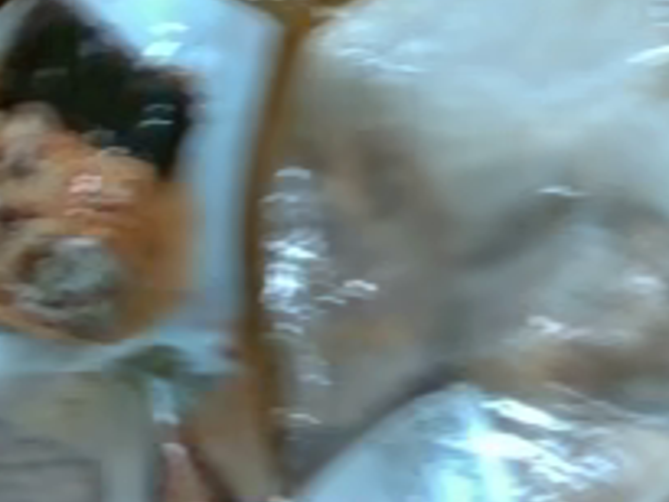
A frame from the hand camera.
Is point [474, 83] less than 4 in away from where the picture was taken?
No
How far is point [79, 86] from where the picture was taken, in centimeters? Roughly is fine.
Approx. 12 cm
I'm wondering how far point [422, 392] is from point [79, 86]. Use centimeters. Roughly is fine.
Approx. 7 cm
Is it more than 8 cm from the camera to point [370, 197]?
Yes
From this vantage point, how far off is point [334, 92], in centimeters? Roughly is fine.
Approx. 13 cm
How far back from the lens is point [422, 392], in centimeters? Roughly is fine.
Approx. 16 cm
